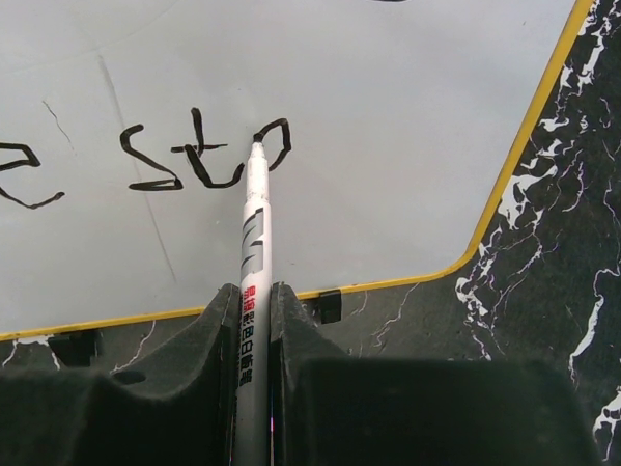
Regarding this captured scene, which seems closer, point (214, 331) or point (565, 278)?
point (214, 331)

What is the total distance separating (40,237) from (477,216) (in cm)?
21.2

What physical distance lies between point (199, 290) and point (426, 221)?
5.00 inches

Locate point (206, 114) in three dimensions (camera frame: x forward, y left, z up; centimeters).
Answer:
(16.5, 3.9, 4.4)

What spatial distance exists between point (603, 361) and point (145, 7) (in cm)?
36.3

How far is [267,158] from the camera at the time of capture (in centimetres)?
18.5

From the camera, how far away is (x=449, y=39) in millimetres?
159

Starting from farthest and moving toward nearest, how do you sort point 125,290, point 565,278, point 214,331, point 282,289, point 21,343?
1. point 565,278
2. point 21,343
3. point 125,290
4. point 282,289
5. point 214,331

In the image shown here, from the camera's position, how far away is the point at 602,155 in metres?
0.34

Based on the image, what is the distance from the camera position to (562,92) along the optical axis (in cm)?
34.4

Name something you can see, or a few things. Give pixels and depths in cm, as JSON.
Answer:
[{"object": "marker", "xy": [255, 226], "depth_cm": 15.2}, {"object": "whiteboard", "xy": [358, 113], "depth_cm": 17.6}]

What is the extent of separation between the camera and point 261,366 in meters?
0.11

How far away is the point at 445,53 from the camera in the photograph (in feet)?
0.53

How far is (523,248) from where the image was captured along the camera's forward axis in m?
0.33

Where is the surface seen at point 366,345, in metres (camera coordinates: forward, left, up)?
(0.305, -0.037, -0.076)

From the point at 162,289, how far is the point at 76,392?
0.22 metres

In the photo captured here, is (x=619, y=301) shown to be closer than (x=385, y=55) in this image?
No

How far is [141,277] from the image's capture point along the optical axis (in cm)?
23.1
